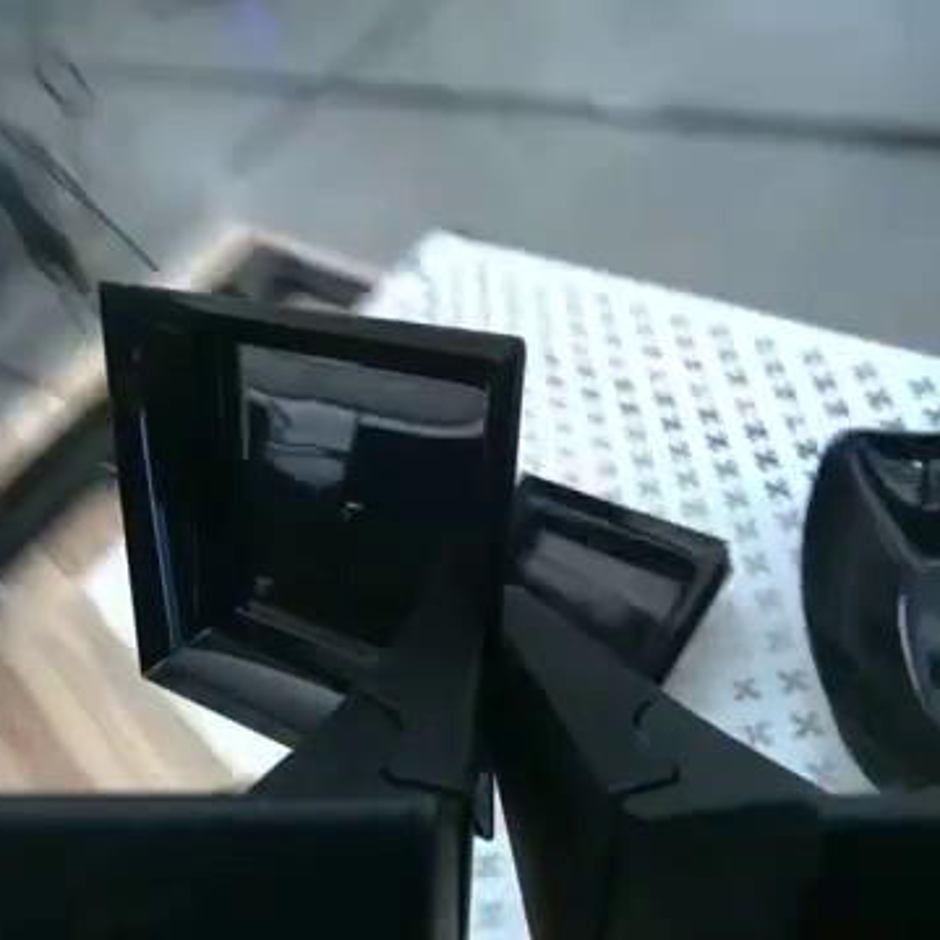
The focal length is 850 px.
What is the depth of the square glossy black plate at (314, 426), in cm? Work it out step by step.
Actual size ≈ 6.2 cm
Opposite edges: (268, 732), (316, 315)
Apparent size = √((316 - 268)² + (732 - 315)²) = 420 px
Distance = focal length × actual size / apparent size = 850 × 6.2 / 420 = 12.5 cm
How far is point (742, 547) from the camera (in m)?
0.236
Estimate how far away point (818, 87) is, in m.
1.882
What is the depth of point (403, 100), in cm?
254.7
